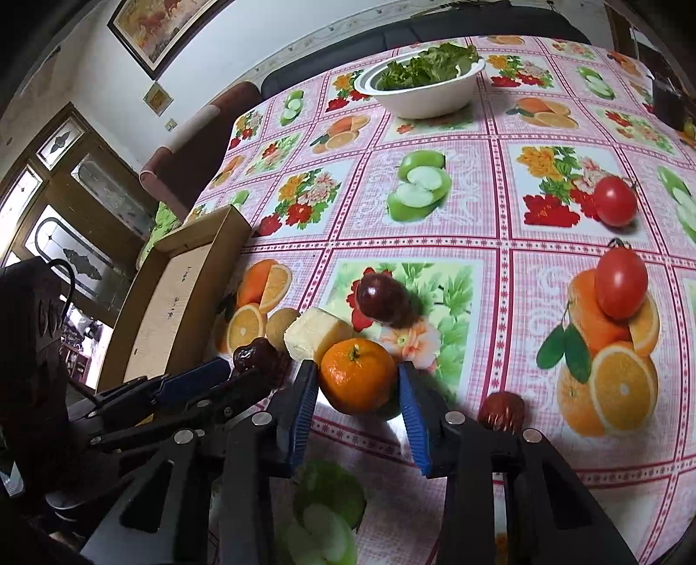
Query: Measure the straight-line distance from pixel (131,319) to pixel (328,416). In mm, please.
Result: It comes to 335 mm.
Query: Measure the straight-line distance from pixel (283,107) to pixel (364,406). In mm, please.
Result: It comes to 498 mm.
Query: Measure the straight-line distance from pixel (409,128) to pixel (400,228). In mm, please.
Result: It comes to 148 mm.
Query: Tell me the distance from the viewpoint to pixel (400,228). In mm, please.
Result: That's 175 mm.
